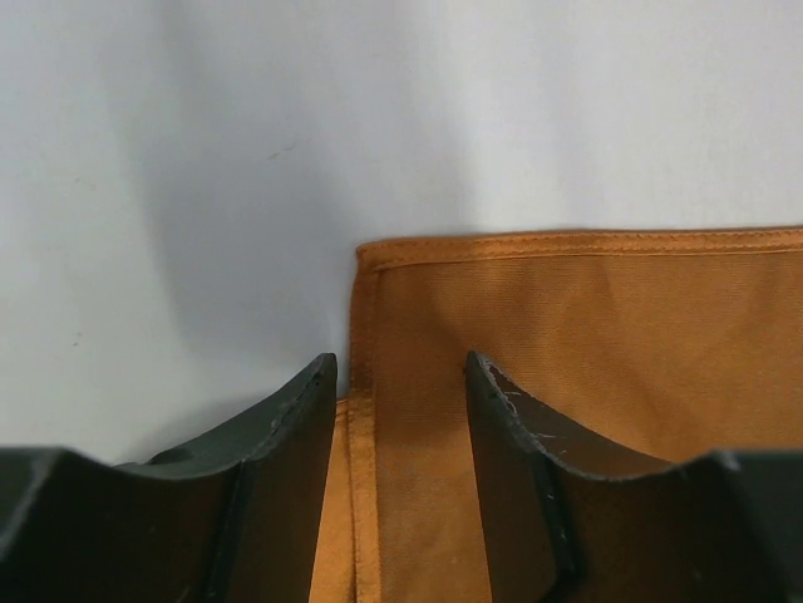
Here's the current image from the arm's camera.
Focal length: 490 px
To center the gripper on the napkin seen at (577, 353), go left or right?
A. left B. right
B
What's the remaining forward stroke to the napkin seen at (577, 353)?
0.010 m
